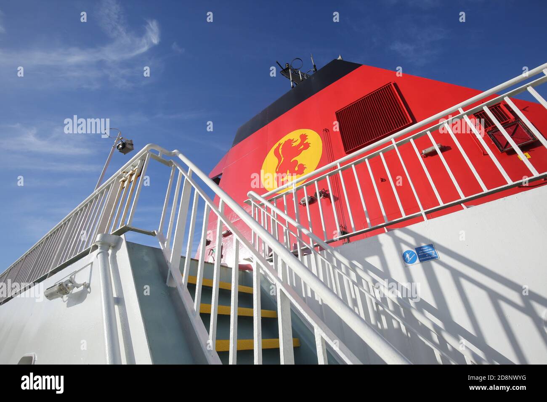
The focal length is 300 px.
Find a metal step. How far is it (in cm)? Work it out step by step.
Pixel: (250, 345)
Edge pixels: (215, 345), (300, 342)
Size in pixels = √((300 − 215)² + (345 − 342)²) = 85 px
Actual size ≈ 54.3 cm
Distance = focal length × actual size ÷ size in pixels = 300 × 54.3 ÷ 85 = 191.6 cm
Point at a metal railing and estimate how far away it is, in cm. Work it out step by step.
Pixel: (358, 283)
Edge pixels: (248, 194), (486, 362)
Size in pixels = √((486 − 248)² + (362 − 194)²) = 291 px
Actual size ≈ 242.2 cm
Distance = focal length × actual size ÷ size in pixels = 300 × 242.2 ÷ 291 = 249.7 cm
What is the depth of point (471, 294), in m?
2.033
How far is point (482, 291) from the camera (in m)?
2.002
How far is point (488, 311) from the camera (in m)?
1.953
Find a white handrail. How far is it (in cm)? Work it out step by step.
Pixel: (304, 274)
Edge pixels: (164, 151), (407, 363)
Size in pixels = √((407 − 164)² + (363 − 151)²) = 322 px
Actual size ≈ 128.0 cm
Distance = focal length × actual size ÷ size in pixels = 300 × 128.0 ÷ 322 = 119.3 cm
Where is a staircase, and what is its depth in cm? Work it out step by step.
Pixel: (247, 319)
Edge pixels: (180, 265), (335, 363)
Size in pixels = √((335 − 180)² + (363 − 265)²) = 183 px
Actual size ≈ 138.5 cm
Distance = focal length × actual size ÷ size in pixels = 300 × 138.5 ÷ 183 = 227.0 cm
